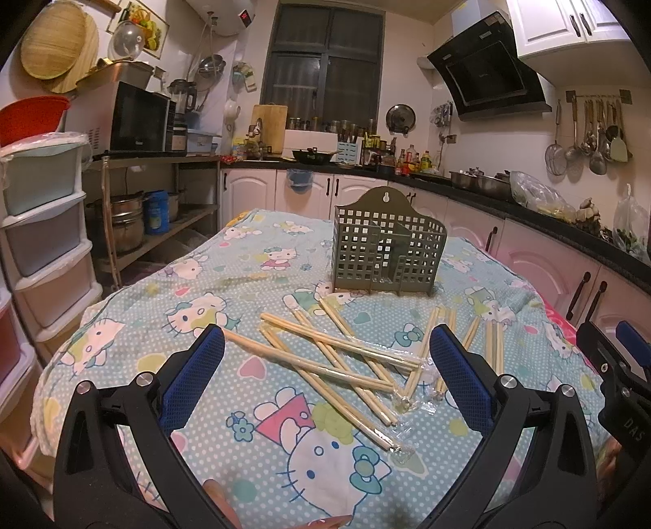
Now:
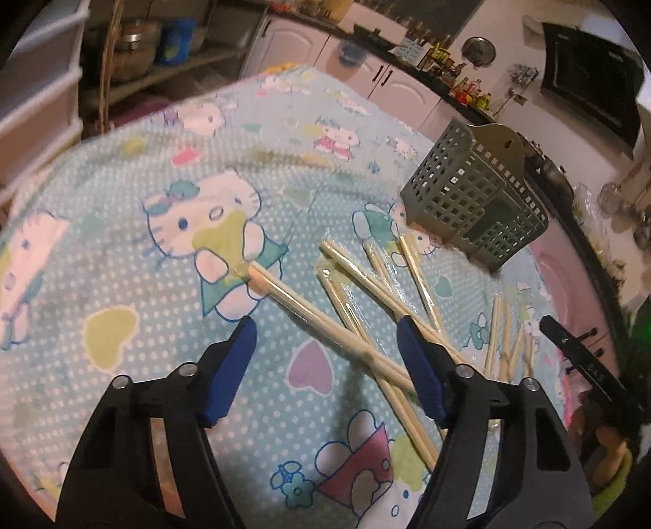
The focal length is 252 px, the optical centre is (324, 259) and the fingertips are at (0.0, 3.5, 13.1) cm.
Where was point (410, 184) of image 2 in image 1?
[332, 265]
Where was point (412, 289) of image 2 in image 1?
[330, 324]
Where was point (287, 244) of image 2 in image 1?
[239, 318]
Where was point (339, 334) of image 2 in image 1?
[268, 350]
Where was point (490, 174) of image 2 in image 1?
[365, 229]
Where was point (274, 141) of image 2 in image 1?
[233, 272]
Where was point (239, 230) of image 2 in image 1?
[213, 317]
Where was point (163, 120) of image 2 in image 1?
[165, 273]
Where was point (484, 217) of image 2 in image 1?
[390, 258]
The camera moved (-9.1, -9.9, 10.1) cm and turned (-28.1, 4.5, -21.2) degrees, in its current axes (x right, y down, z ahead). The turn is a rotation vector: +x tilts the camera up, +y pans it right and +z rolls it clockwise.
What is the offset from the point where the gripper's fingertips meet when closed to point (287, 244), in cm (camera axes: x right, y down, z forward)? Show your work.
Same point in image 1: (239, 318)
Lens distortion: small
With the camera's turn undone = (239, 318) rotated by (28.1, -4.5, 21.2) degrees = (220, 153)
Parallax in y = 153 - 244 = -91 px
Pixels from centre = 153 - 259 = -106 px
Depth = (focal length * move down - pixels from centre * move ahead) / parallax = (252 * (-9.9) - (-106) * 10.1) / (-91) = (-2494.8 - (-1070.6)) / (-91) = -1424.2 / (-91) = 15.7 cm
Right of the camera = (x - centre x) * depth / focal length = (287 - 324) * 15.7 / 252 = -2.3 cm
Down from the camera = (y - centre y) * depth / focal length = (244 - 259) * 15.7 / 252 = -0.9 cm
Offset = (right, down, depth) - fingertips = (-2.3, -0.9, 15.7) - (0.0, 3.5, 13.1) = (-2.3, -4.4, 2.6) cm
Between the fingers? no
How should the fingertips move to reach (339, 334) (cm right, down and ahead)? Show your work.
Same point in image 1: (268, 350)
Lens distortion: small
With the camera's turn undone = (268, 350) rotated by (28.1, -4.5, 21.2) degrees = (243, 196)
Parallax in y = 196 - 334 = -138 px
Pixels from centre = 196 - 259 = -63 px
Depth = (focal length * move down - pixels from centre * move ahead) / parallax = (252 * (-9.9) - (-63) * 10.1) / (-138) = (-2494.8 - (-636.3)) / (-138) = -1858.5 / (-138) = 13.5 cm
Right of the camera = (x - centre x) * depth / focal length = (339 - 324) * 13.5 / 252 = 0.8 cm
Down from the camera = (y - centre y) * depth / focal length = (334 - 259) * 13.5 / 252 = 4.0 cm
Offset = (right, down, depth) - fingertips = (0.8, 4.0, 13.5) - (0.0, 3.5, 13.1) = (0.8, 0.5, 0.4) cm
Between the fingers? yes
